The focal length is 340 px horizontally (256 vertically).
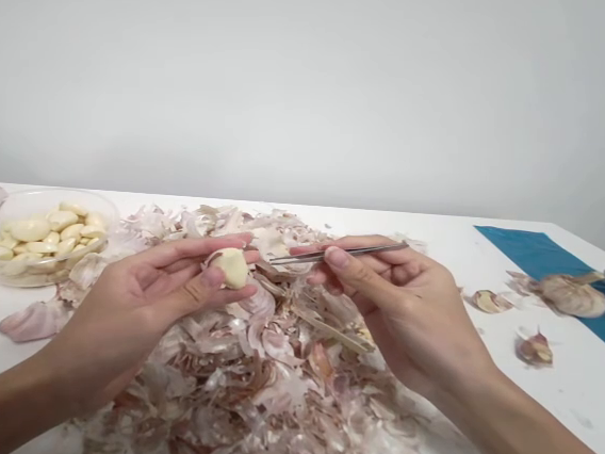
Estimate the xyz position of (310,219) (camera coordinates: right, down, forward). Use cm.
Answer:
(0.9, -1.7, 50.5)

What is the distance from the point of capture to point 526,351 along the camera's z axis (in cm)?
38.8

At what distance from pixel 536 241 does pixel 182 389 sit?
1.921ft

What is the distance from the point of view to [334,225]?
506 millimetres

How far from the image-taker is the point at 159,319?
17.3 centimetres

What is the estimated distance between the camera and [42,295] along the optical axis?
26.7 centimetres

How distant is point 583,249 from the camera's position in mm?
651

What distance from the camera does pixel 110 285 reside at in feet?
0.60

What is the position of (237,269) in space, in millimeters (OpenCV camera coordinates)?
(-39, 33, 209)

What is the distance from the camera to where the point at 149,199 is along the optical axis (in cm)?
42.6

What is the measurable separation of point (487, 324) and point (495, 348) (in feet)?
0.11

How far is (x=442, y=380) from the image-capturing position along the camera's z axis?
0.731ft

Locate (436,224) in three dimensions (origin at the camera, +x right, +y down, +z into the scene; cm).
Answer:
(19.2, -1.3, 58.2)

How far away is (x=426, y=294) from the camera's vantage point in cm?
23.0
